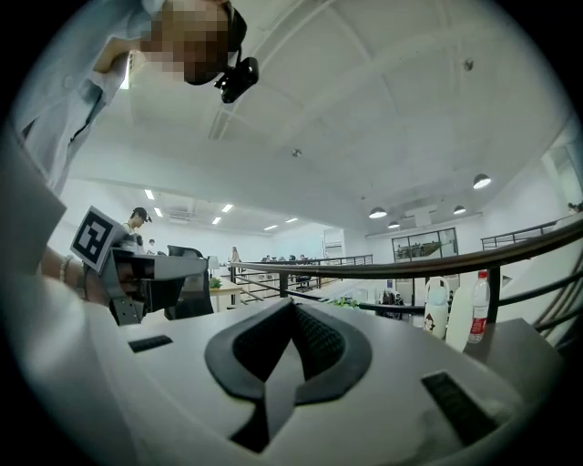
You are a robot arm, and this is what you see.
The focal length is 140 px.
d_depth(pixel x=186, y=203, pixel x=264, y=199):
198 cm
pixel x=279, y=256 depth value:
644 cm
pixel x=257, y=135 camera distance:
253 cm
pixel x=340, y=232 camera distance:
548 cm
pixel x=395, y=213 depth (from camera):
532 cm
pixel x=257, y=135 distance from pixel x=279, y=256:
509 cm
line length pixel x=186, y=203 to pixel x=264, y=199:
439 cm
